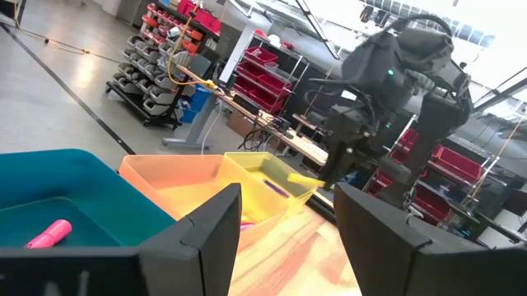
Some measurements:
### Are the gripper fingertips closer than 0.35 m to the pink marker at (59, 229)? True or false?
true

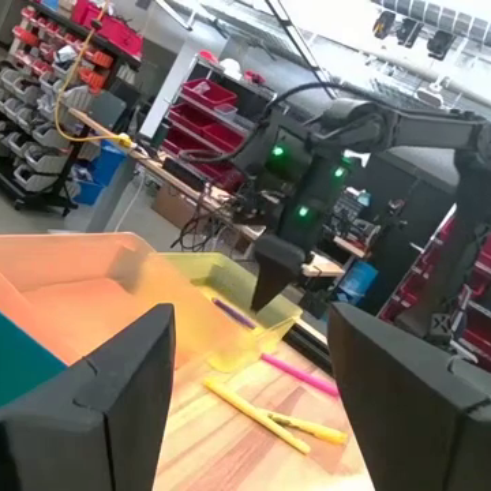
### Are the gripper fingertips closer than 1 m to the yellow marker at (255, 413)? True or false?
true

